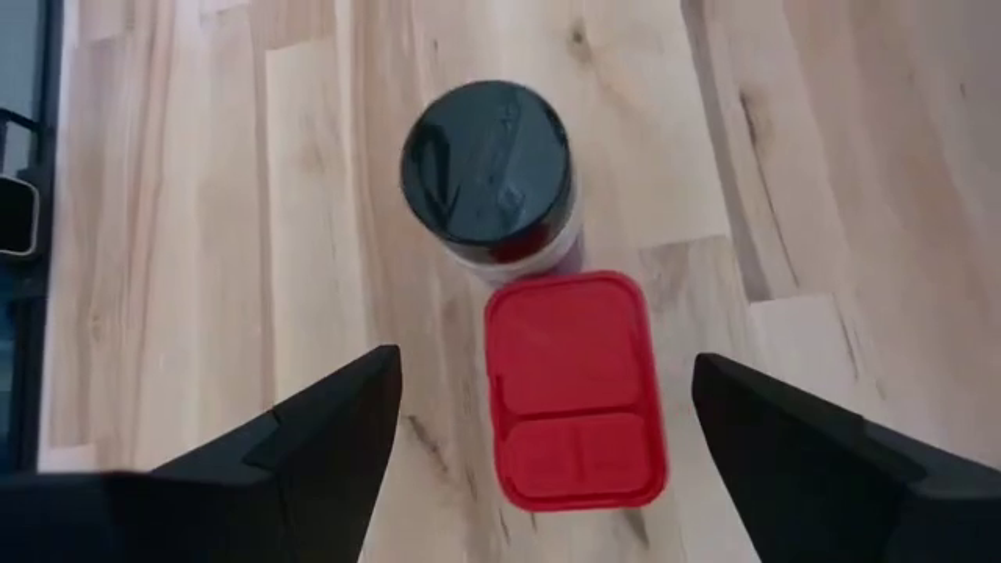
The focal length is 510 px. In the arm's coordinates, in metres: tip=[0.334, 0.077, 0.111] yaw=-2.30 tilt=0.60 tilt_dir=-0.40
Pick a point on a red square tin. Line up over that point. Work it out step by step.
Red square tin: pixel (571, 410)
Where the gripper would land: (566, 378)
Offset right in the picture ~ 0.001 m
Offset up in the picture ~ -0.009 m
Picture right, in the arm's axes = (cos(yaw), sin(yaw)) = (cos(-2.30), sin(-2.30)) = (-0.666, -0.746)
Picture up, in the arm's axes = (-sin(yaw), cos(yaw)) = (0.746, -0.666)
Move = offset right * picture right + offset up * picture up = 0.001 * (-0.666, -0.746) + (-0.009) * (0.746, -0.666) = (-0.007, 0.005) m
New position = tip + move = (0.334, 0.077) + (-0.007, 0.005) = (0.327, 0.082) m
Length of the move = sqrt((-0.007)**2 + 0.005**2) = 0.009 m
Lined up before moving (within 0.02 m)? 0.009 < 0.02, so yes
